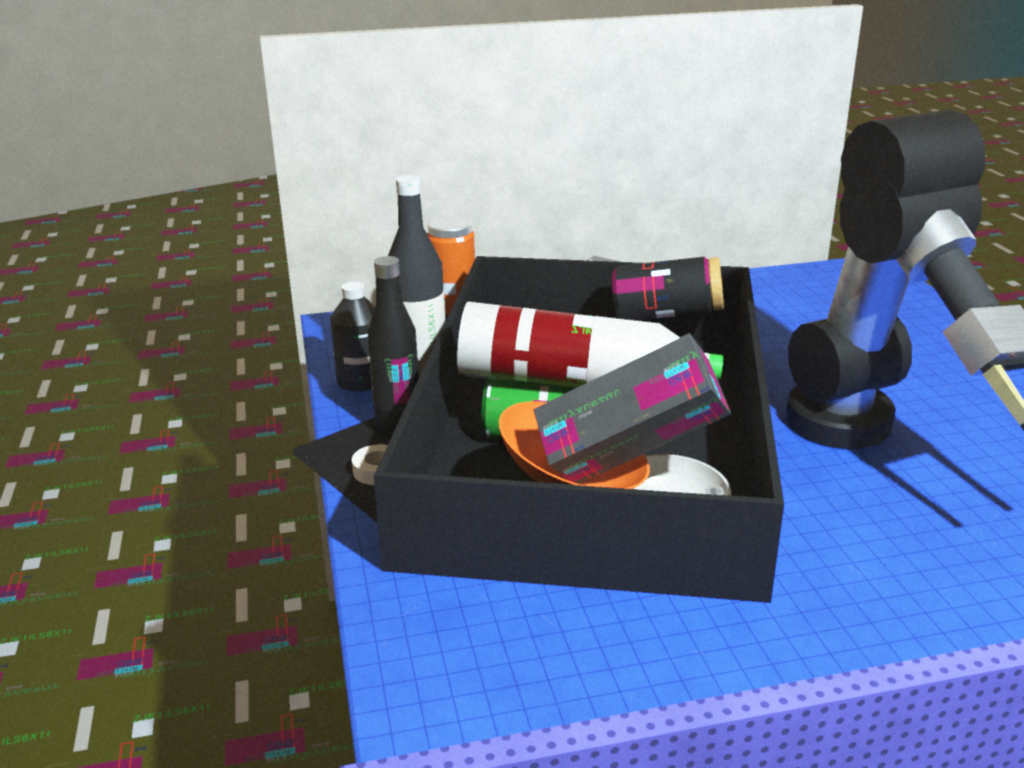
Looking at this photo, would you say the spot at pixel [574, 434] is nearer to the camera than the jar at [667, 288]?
yes
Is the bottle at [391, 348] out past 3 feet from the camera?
yes
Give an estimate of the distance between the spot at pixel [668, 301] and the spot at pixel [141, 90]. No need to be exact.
12 feet
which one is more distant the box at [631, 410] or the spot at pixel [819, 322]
the spot at pixel [819, 322]
